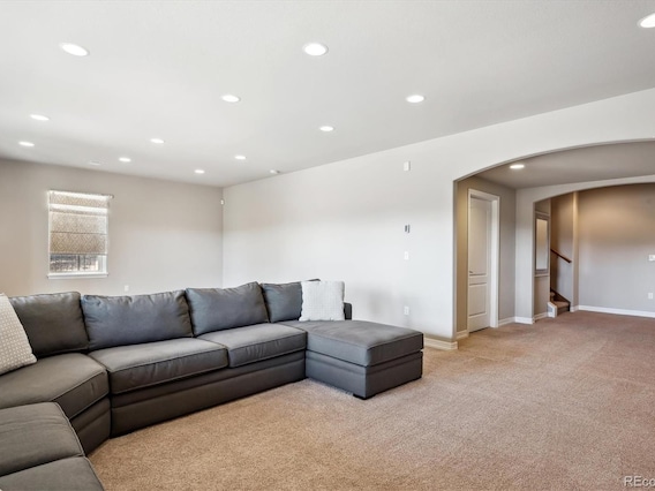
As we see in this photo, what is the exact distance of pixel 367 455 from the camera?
2297mm

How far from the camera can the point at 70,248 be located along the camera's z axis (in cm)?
673

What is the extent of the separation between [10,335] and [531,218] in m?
7.11

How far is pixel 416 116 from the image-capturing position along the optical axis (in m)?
4.04

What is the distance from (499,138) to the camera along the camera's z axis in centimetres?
422

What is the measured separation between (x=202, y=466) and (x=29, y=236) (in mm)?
6090

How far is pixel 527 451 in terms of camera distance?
2369mm

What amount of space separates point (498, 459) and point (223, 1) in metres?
3.13

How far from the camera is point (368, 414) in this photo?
9.45ft

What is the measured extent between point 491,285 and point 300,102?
4310mm

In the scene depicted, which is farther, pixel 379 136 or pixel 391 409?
pixel 379 136

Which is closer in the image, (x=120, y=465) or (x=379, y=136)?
(x=120, y=465)

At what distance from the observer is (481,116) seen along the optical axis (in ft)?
13.1

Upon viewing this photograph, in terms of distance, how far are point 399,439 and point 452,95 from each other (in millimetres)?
2902

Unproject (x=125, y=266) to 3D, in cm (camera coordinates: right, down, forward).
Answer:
(-388, 41, 732)

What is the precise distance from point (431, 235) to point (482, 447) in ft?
9.34

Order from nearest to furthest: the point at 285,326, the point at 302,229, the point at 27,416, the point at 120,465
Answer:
the point at 27,416
the point at 120,465
the point at 285,326
the point at 302,229

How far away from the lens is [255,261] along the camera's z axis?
7748 millimetres

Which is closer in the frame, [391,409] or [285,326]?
[391,409]

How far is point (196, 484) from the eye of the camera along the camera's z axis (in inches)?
79.1

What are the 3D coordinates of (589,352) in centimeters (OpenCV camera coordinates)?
(325, 132, 470)

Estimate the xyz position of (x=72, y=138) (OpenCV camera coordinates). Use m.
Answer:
(-3.34, -1.40, 5.01)

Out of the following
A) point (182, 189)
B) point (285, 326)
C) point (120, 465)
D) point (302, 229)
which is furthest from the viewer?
point (182, 189)
